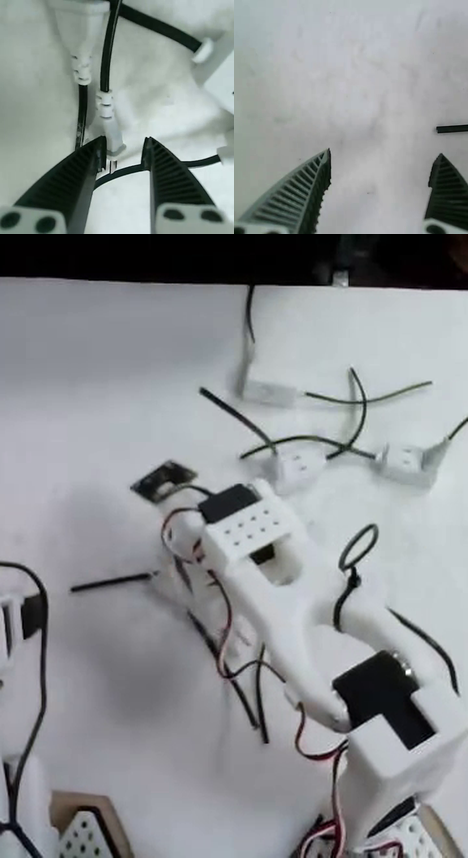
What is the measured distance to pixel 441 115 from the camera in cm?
15.2

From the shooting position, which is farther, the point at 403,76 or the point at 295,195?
the point at 403,76

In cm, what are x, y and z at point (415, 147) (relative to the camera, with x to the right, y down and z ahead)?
(4.3, 2.0, 15.1)

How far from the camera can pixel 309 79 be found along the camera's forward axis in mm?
157

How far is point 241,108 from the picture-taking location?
0.158m

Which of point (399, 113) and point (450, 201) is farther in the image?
point (399, 113)

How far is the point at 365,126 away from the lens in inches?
6.03

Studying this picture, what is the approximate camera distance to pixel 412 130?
0.152 metres

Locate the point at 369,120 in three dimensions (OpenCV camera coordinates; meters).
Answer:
(0.013, 0.003, 0.153)

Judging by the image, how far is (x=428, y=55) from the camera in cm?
15.5

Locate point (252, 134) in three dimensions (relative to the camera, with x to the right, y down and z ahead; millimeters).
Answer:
(-70, 12, 156)

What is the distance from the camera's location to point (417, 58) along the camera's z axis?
155 mm

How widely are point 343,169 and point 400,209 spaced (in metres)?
0.045

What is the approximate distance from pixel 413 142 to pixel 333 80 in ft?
0.227

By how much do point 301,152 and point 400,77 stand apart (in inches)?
3.40

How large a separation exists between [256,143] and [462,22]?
6.54 inches

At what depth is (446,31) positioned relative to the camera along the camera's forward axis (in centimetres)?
15.5

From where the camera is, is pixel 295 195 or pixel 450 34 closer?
pixel 295 195

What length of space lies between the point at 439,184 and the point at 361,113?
0.065 meters

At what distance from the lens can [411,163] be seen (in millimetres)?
151

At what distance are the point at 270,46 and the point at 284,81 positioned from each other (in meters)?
0.029
